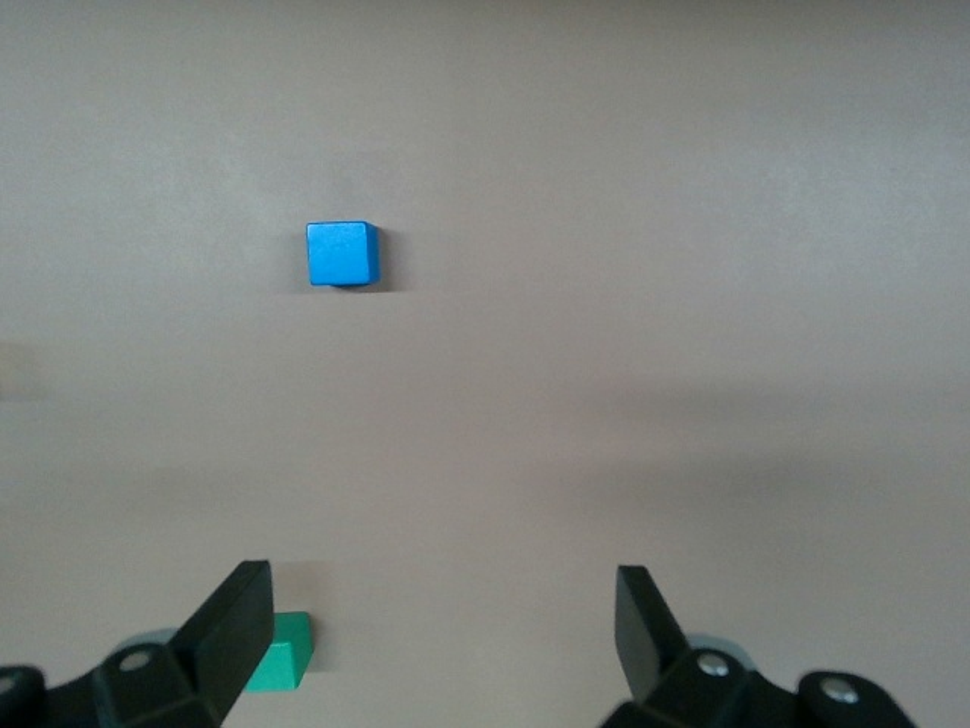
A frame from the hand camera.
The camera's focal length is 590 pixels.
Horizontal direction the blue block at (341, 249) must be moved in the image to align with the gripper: right.
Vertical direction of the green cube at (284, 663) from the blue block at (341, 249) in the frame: down
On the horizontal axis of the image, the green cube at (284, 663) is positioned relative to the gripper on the left.
